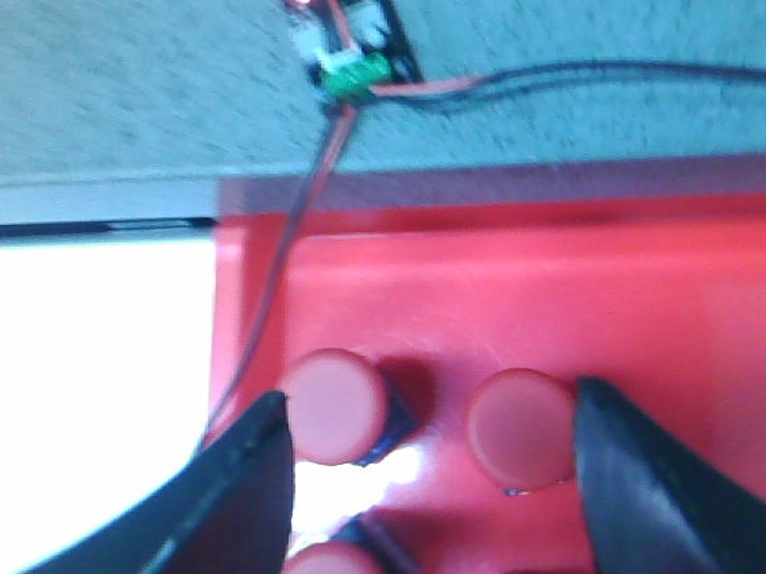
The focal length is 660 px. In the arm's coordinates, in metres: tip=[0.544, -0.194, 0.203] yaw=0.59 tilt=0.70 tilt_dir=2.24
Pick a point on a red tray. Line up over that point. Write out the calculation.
Red tray: pixel (718, 307)
Spot straight below the gripper: (464, 459)
Offset right in the image ~ 0.108 m
Offset up in the image ~ 0.062 m
Image right, in the arm's axes = (cos(yaw), sin(yaw)) = (cos(0.59), sin(0.59)) = (0.831, 0.556)
Image up, in the arm's axes = (-sin(yaw), cos(yaw)) = (-0.556, 0.831)
Move = offset right * image right + offset up * image up = 0.108 * (0.831, 0.556) + 0.062 * (-0.556, 0.831) = (0.055, 0.112) m
Goal = tip + move = (0.544, -0.194) + (0.055, 0.112) = (0.599, -0.082) m
Distance to move = sqrt(0.055**2 + 0.112**2) = 0.125 m
Lined up before the move (within 0.02 m)? 0.125 >= 0.02, so no
